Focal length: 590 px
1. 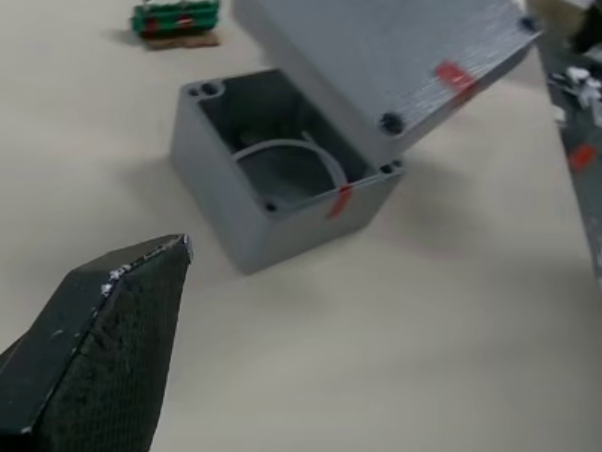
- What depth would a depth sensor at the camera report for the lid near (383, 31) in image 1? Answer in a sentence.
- By my estimate, the lid near (383, 31) in image 1 is 178 mm from the camera.
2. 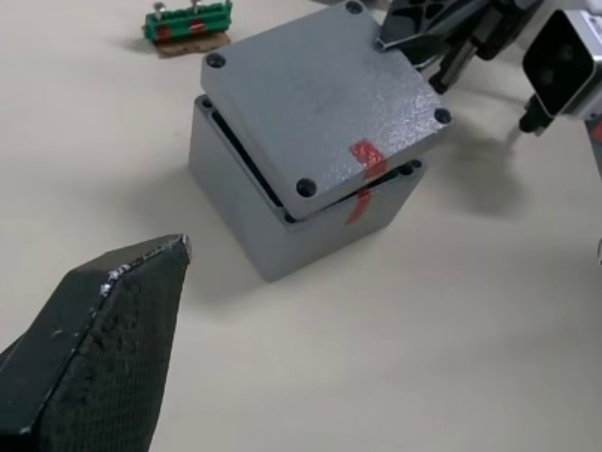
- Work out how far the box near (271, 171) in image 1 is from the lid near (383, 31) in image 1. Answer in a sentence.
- The vector from the box near (271, 171) in image 1 to the lid near (383, 31) in image 1 has a length of 107 mm.
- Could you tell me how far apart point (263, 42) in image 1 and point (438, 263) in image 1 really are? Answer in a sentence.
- Taking depth into account, point (263, 42) in image 1 and point (438, 263) in image 1 are 144 mm apart.
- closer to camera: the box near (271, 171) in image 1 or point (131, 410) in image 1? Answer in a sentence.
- Looking at the box near (271, 171) in image 1 and point (131, 410) in image 1, what sits nearer the lens is point (131, 410) in image 1.
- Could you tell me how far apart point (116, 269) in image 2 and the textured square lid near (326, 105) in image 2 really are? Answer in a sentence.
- The straight-line distance between point (116, 269) in image 2 and the textured square lid near (326, 105) in image 2 is 155 mm.
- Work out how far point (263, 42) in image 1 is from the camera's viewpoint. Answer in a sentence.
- Point (263, 42) in image 1 sits 180 mm from the camera.
